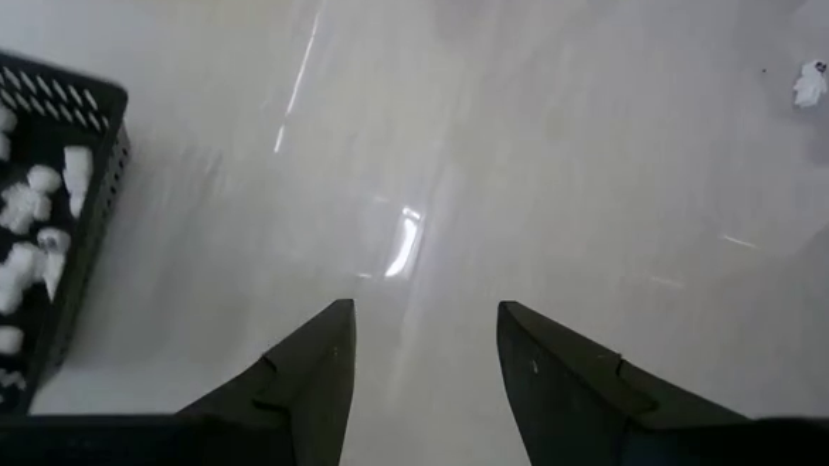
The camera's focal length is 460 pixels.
(1) Compute the distance along the gripper's forward axis from the finger tips to the black basket at (68, 106). (Unit: cm) No need to be exact. Answer in JSON.
Solution: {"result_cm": 14}
(2) Which way is the black basket at (68, 106) from the fingertips, left or right, and how far, in cm? No need to be exact. Answer in JSON. Positive means right.
Solution: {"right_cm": -17}
